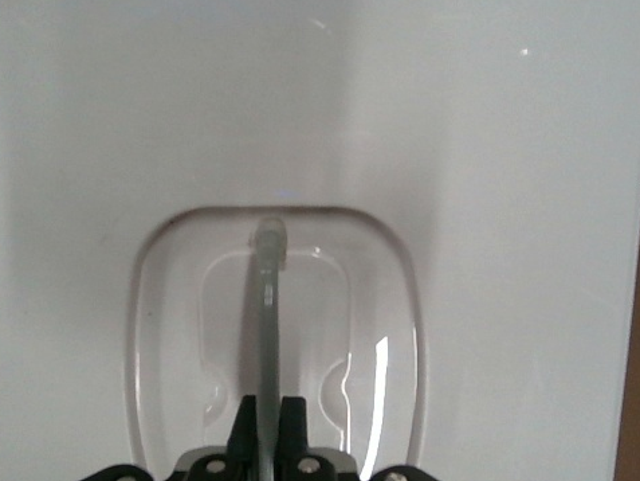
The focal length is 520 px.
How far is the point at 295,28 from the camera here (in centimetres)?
14.3

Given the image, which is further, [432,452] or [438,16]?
[432,452]

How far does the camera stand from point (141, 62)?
0.476ft

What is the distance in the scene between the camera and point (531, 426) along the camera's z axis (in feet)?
0.533

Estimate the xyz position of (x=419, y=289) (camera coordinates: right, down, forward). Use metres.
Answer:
(0.030, 0.015, 0.158)

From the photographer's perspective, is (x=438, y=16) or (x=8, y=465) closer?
(x=438, y=16)

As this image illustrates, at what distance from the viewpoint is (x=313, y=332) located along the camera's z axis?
160 mm

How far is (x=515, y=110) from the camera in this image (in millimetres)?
147

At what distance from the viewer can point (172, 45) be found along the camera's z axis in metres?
0.144

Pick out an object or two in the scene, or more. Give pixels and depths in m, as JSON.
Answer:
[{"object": "thin grey handle", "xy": [269, 311], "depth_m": 0.155}]

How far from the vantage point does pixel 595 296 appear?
155mm

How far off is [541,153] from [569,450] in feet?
0.306

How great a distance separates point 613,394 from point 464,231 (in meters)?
0.070

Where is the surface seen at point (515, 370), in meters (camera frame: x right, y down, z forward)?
(0.060, 0.040, 0.160)

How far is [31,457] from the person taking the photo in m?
0.164

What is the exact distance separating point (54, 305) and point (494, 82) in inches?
5.67
